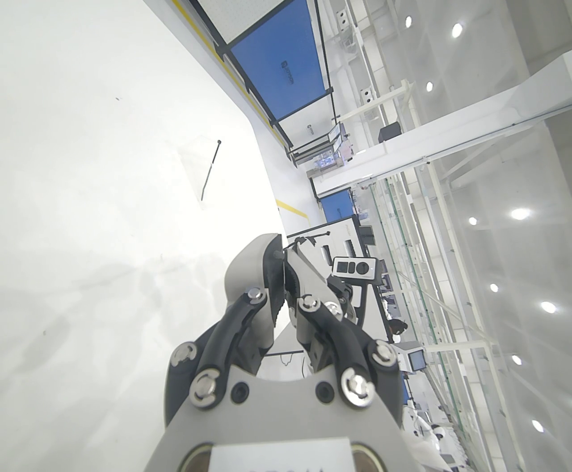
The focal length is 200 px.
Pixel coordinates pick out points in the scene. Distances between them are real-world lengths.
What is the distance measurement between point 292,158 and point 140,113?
3079mm

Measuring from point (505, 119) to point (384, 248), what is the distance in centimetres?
265.3

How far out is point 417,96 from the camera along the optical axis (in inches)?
147.27

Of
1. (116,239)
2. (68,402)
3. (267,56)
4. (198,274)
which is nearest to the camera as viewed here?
(68,402)

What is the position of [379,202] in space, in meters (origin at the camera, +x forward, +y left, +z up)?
(4.335, -2.149, 0.847)

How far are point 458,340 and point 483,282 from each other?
4.592 feet

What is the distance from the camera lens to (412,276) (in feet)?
14.26

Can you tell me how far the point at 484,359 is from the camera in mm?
3666

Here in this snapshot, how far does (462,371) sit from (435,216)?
3081 mm

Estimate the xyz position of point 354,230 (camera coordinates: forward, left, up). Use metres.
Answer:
(0.973, -0.363, 0.052)

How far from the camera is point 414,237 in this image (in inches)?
167.35

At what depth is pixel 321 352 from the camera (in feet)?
0.27

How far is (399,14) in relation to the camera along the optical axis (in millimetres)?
3721

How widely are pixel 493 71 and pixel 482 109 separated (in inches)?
25.97

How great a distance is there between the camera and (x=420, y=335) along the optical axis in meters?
4.34

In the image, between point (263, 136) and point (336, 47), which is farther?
point (336, 47)

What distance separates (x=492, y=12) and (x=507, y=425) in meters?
6.36

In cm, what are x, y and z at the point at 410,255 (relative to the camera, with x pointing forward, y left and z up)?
(429.7, -280.1, -30.7)

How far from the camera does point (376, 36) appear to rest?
12.846 ft

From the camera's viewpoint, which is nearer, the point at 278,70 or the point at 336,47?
the point at 278,70

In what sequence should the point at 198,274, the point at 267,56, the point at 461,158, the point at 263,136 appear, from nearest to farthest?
1. the point at 198,274
2. the point at 267,56
3. the point at 263,136
4. the point at 461,158

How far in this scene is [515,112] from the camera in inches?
91.53
